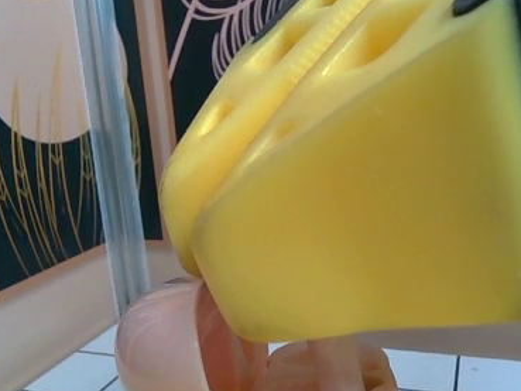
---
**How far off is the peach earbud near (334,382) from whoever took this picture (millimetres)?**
67 mm.

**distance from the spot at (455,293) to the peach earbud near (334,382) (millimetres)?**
20 mm.

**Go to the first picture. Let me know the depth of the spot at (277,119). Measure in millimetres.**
64 mm.

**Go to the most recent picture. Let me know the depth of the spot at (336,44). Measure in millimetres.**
69 mm.

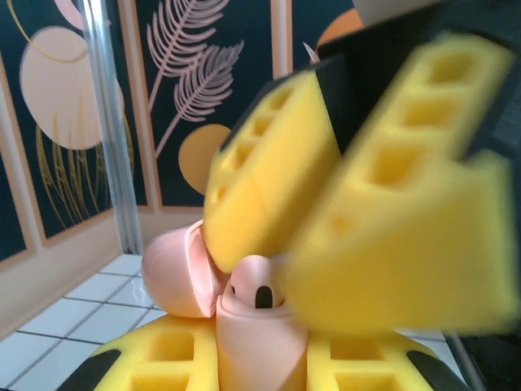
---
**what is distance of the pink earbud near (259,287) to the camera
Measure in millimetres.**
68 mm.

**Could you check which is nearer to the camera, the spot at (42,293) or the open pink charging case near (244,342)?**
The open pink charging case near (244,342).

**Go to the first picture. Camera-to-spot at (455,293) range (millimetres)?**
56 mm.

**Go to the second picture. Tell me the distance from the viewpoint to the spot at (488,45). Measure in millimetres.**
62 mm.

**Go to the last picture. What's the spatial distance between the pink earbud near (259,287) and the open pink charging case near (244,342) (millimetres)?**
11 mm.

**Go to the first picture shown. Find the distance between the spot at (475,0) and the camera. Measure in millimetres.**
49 mm.

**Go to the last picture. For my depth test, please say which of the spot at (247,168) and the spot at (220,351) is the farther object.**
The spot at (247,168).

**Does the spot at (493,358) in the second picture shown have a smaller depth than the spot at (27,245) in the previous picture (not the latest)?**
Yes.

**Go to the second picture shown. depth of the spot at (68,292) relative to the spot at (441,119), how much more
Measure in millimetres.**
595 mm.

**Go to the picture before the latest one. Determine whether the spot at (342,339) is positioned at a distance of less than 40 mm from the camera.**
No.

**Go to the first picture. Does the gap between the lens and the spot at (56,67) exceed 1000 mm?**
No.

